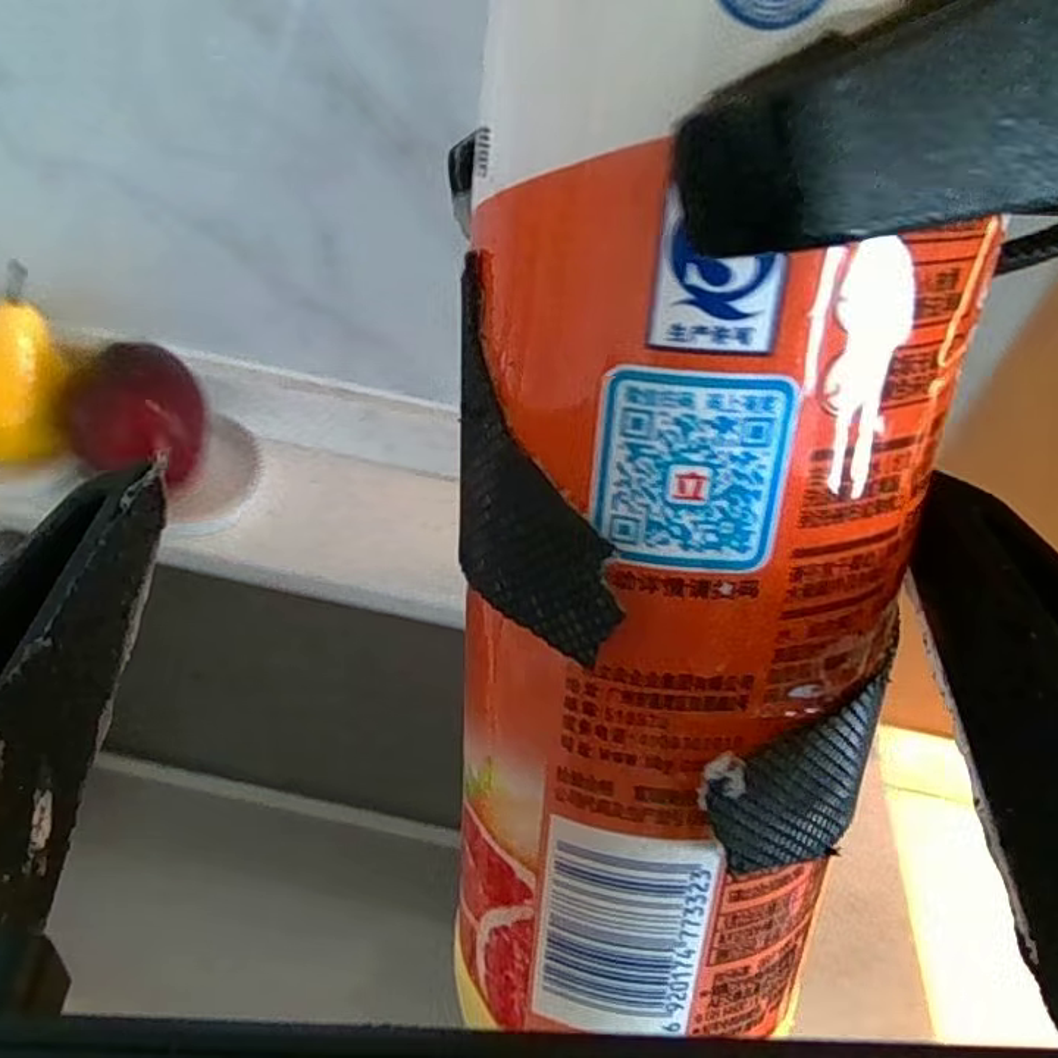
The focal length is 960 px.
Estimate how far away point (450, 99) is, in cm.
43.0
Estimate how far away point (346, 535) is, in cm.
54.8
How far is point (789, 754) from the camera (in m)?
0.10
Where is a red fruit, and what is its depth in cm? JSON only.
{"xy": [137, 401], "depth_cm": 48.5}
